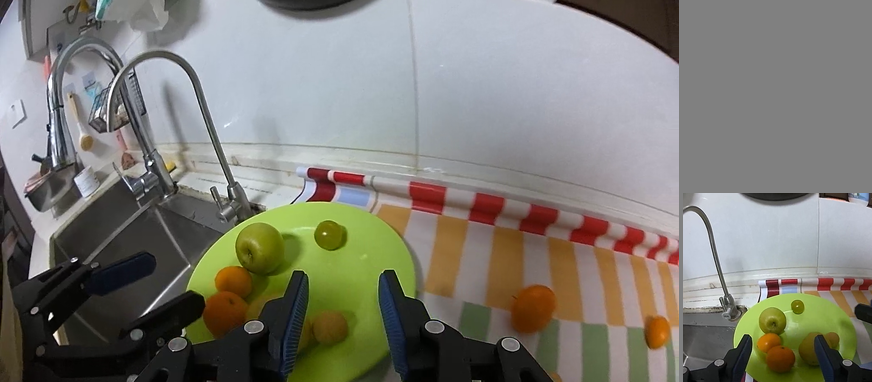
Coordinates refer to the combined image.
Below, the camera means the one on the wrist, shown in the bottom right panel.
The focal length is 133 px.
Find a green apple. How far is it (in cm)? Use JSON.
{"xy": [772, 320], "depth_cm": 21.9}
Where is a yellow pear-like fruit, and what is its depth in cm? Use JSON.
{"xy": [807, 351], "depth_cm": 16.9}
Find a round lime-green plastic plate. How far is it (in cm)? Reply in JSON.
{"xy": [840, 316], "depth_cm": 25.1}
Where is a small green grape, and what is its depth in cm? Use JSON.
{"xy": [797, 306], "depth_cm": 27.1}
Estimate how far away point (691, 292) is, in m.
0.37
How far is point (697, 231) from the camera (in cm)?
26.5
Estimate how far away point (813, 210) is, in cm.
24.8
